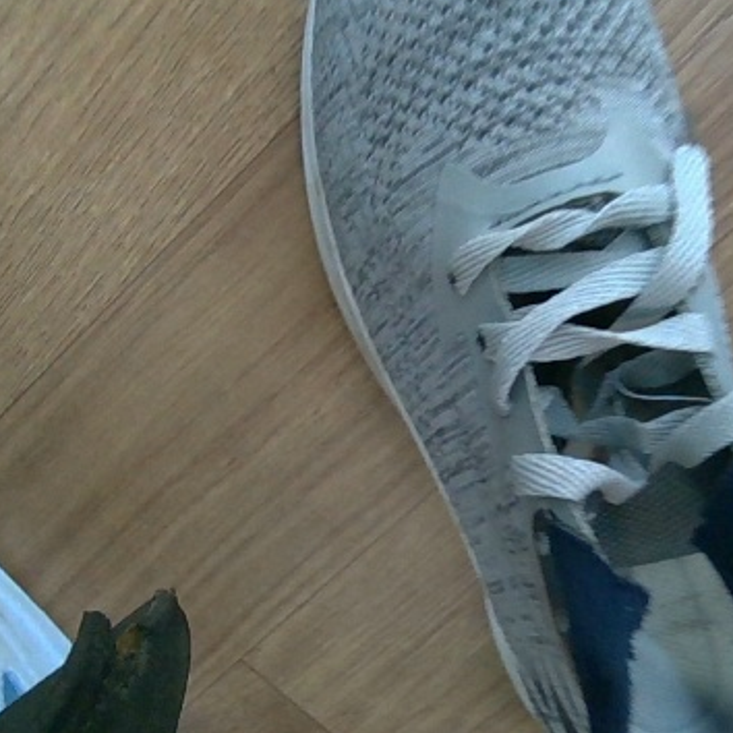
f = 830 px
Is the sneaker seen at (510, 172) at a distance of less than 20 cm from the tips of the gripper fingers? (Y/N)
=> Y.
